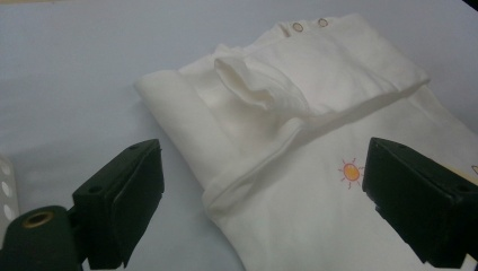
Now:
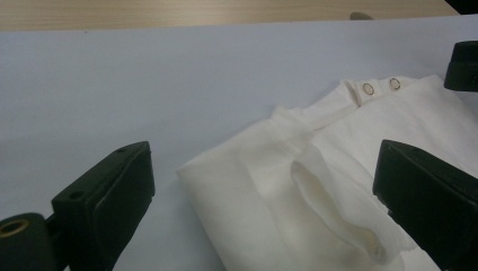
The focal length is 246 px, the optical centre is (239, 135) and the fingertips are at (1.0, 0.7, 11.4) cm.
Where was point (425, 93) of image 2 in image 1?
[348, 27]
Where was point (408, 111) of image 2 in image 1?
[333, 41]
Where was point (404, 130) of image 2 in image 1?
[325, 51]
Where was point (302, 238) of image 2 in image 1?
[241, 130]
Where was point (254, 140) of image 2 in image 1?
[199, 68]
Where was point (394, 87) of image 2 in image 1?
[321, 25]
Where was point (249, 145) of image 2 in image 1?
[197, 71]
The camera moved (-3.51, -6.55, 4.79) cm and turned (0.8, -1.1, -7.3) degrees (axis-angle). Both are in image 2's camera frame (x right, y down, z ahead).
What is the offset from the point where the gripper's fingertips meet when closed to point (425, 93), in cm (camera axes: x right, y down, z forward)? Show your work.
In image 1: (348, 27)
Lens distortion: small
With the camera's turn undone = (348, 27) rotated by (-0.8, 1.1, 7.3) degrees = (366, 45)
Parallax in x = 366 - 425 = -59 px
Pixels from centre = 366 - 239 = 127 px
Depth = (focal length · move right - pixels from centre · move ahead) / parallax = (246 · (-3.51) - 127 · 4.79) / (-59) = (-863.46 - 608.33) / (-59) = -1471.79 / (-59) = 24.9 cm
Right of the camera ≈ 19.1 cm
Down from the camera ≈ -4.4 cm
From the fingertips = (right, down, depth) - fingertips = (19.1, -4.4, 24.9) - (1.0, 0.7, 11.4) = (18.1, -5.1, 13.5) cm
Between the fingers? no
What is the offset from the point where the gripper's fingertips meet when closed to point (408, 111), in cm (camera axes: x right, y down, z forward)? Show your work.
In image 1: (333, 41)
Lens distortion: small
With the camera's turn undone = (333, 41) rotated by (-0.8, 1.1, 7.3) degrees = (349, 57)
Parallax in x = 349 - 408 = -59 px
Pixels from centre = 349 - 239 = 110 px
Depth = (focal length · move right - pixels from centre · move ahead) / parallax = (246 · (-3.51) - 110 · 4.79) / (-59) = (-863.46 - 526.9) / (-59) = -1390.36 / (-59) = 23.6 cm
Right of the camera ≈ 16.5 cm
Down from the camera ≈ -2.4 cm
From the fingertips = (right, down, depth) - fingertips = (16.5, -2.4, 23.6) - (1.0, 0.7, 11.4) = (15.5, -3.1, 12.2) cm
Between the fingers? no
